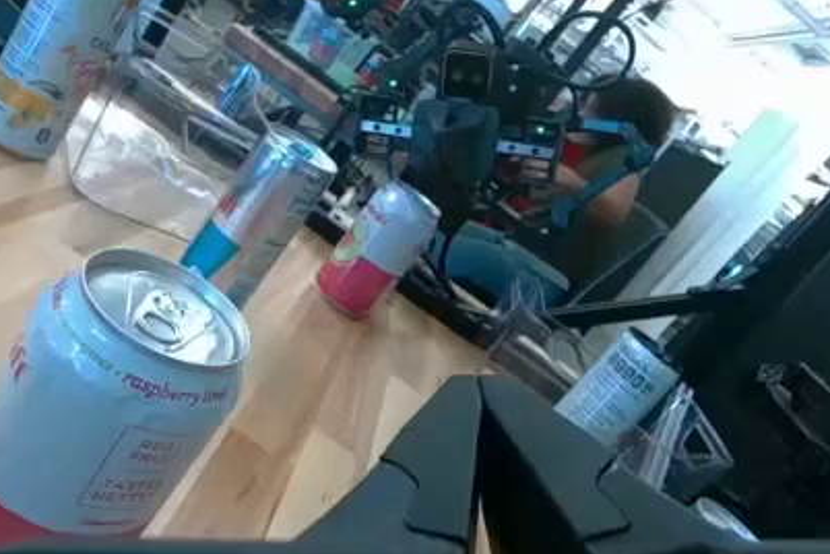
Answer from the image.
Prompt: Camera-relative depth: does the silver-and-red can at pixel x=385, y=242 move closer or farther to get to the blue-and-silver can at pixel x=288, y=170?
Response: Closer.

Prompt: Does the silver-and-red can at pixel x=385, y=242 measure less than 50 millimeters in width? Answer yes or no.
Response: No.

